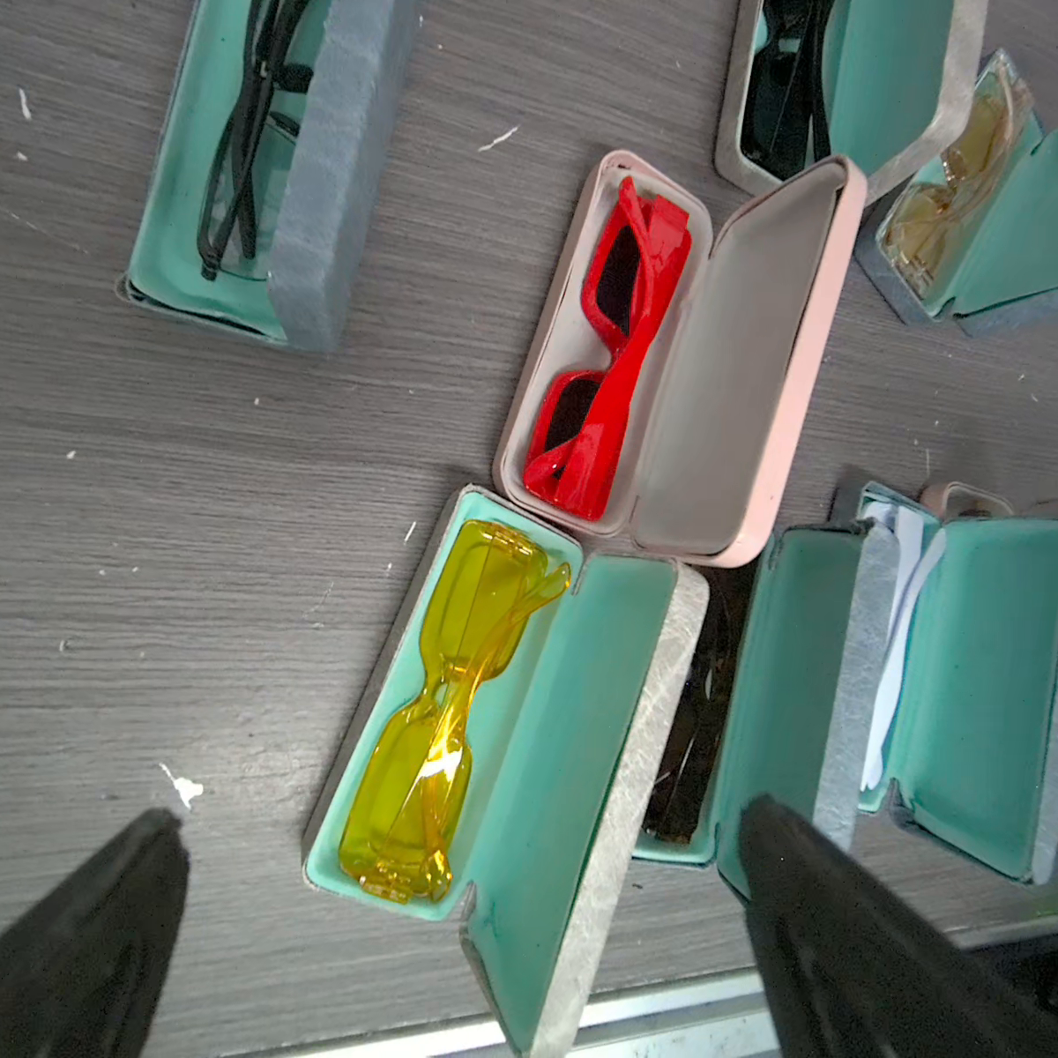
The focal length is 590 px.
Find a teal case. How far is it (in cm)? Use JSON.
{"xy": [571, 721], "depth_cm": 22.3}
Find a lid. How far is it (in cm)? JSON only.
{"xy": [900, 53], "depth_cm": 27.9}
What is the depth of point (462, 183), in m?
0.266
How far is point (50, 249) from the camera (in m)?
0.216
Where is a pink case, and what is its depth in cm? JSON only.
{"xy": [735, 350], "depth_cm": 24.4}
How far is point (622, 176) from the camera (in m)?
0.279
